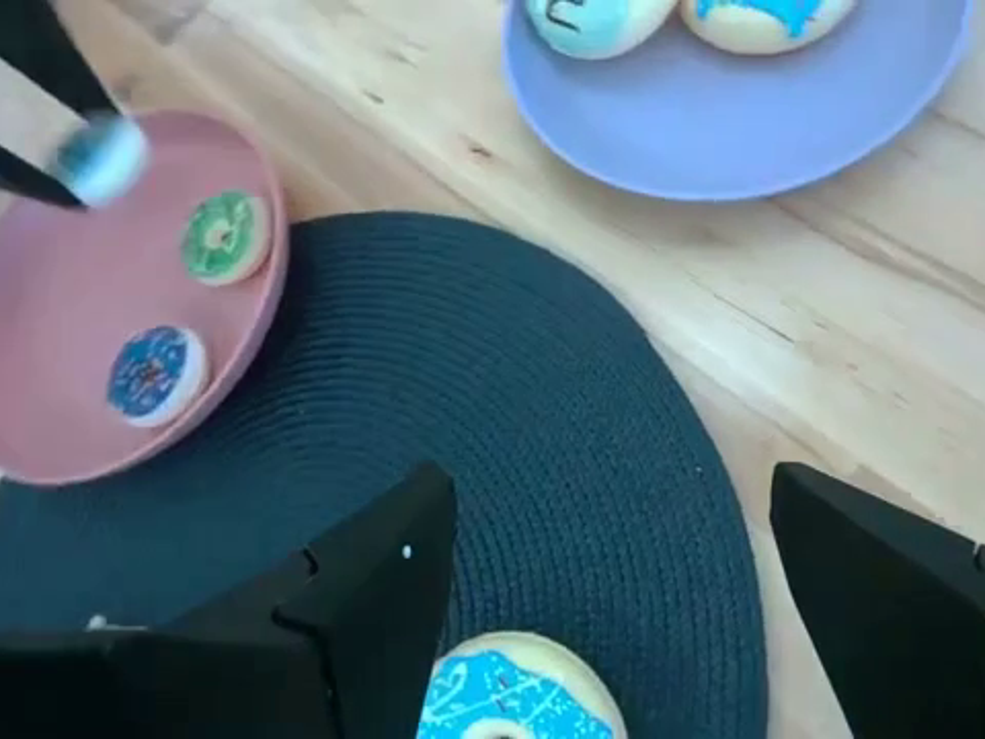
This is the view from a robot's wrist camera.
**How far does the camera sit from the pink plate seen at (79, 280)?**
Close to 35.9 cm.

**How long is a straight line from the fingertips to the small green donut?**
It measures 28.1 cm.

**how far is the pink plate off the gripper centerline, left or right?**
About 26.7 cm left.

